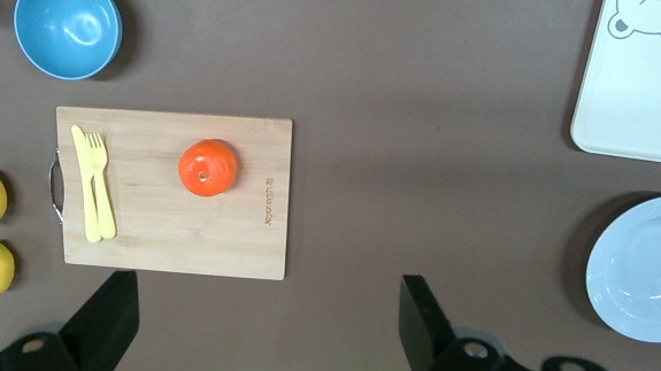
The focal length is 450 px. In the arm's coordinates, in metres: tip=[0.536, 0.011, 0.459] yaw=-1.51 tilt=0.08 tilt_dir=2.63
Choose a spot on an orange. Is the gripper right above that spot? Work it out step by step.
Orange: pixel (208, 165)
Where the gripper would land: (304, 125)
Offset right in the picture ≈ -0.121 m
Offset up in the picture ≈ -0.041 m
Picture right, in the arm's axes = (cos(yaw), sin(yaw)) = (cos(-1.51), sin(-1.51)) = (0.061, -0.998)
Picture up, in the arm's axes = (-sin(yaw), cos(yaw)) = (0.998, 0.061)
Move = offset right × picture right + offset up × picture up = -0.121 × (0.061, -0.998) + (-0.041) × (0.998, 0.061) = (-0.048, 0.118) m
Goal = tip + move = (0.536, 0.011) + (-0.048, 0.118) = (0.488, 0.129) m
Length of the move = √((-0.048)² + 0.118²) = 0.127 m
Lined up (within 0.02 m)? 0.127 ≥ 0.02, so no
